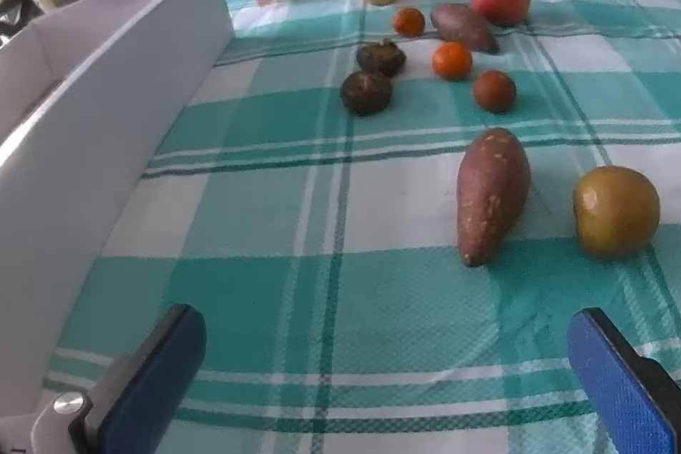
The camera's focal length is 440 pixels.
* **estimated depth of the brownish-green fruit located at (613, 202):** 18.8 cm
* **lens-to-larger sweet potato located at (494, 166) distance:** 22.2 cm
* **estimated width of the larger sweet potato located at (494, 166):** 3.7 cm
